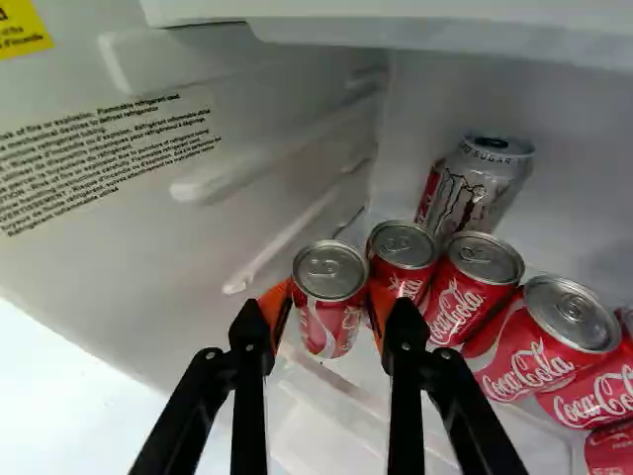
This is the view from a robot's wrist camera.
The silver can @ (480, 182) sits 193 mm from the camera.
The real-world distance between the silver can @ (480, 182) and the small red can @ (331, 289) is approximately 152 mm.
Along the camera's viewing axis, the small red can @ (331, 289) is 157 mm out.
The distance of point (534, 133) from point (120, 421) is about 862 mm.
